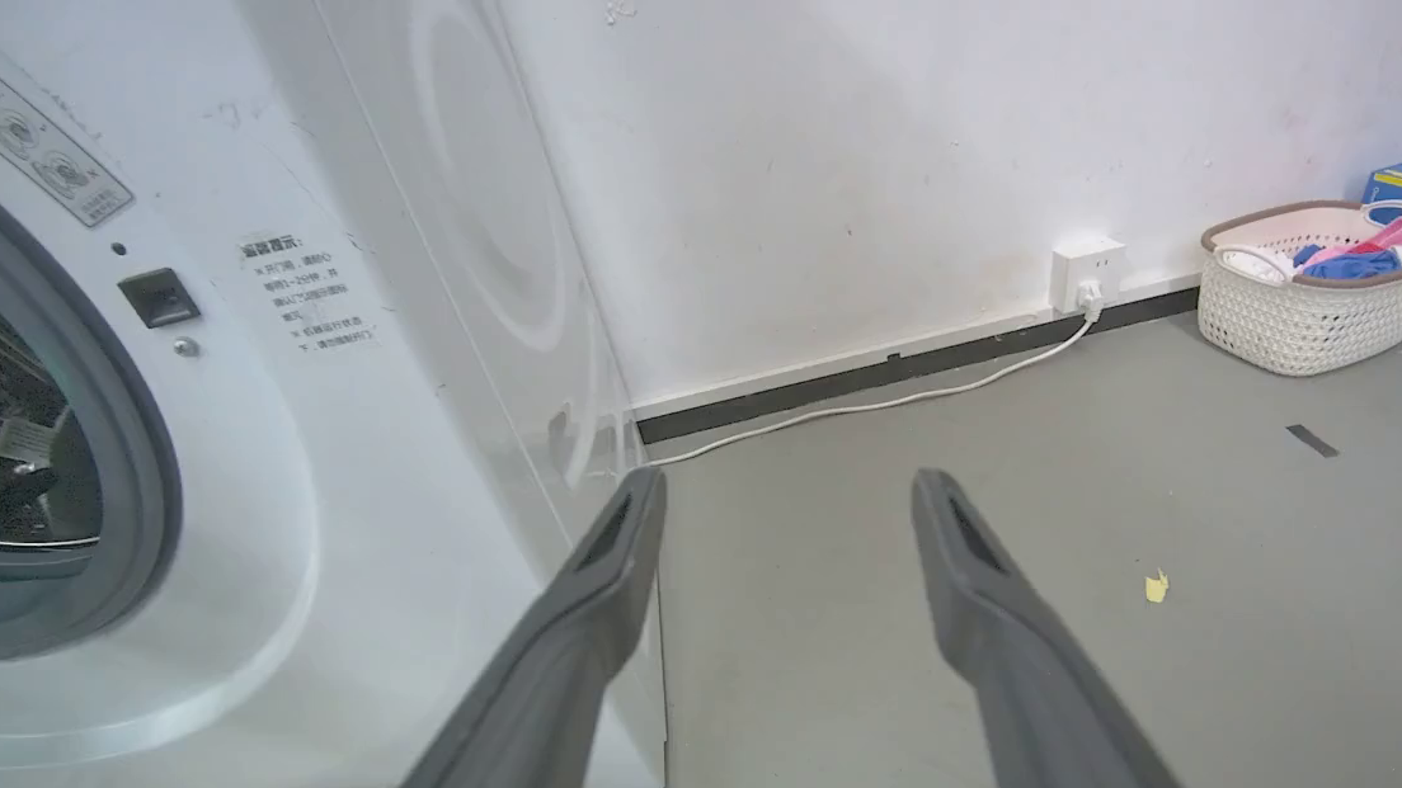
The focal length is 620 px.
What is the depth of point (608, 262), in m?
0.80
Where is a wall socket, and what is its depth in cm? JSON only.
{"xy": [1088, 262], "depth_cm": 87.6}
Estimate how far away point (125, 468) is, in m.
0.28
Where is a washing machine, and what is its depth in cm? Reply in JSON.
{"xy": [287, 353], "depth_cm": 25.0}
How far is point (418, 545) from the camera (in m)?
0.32
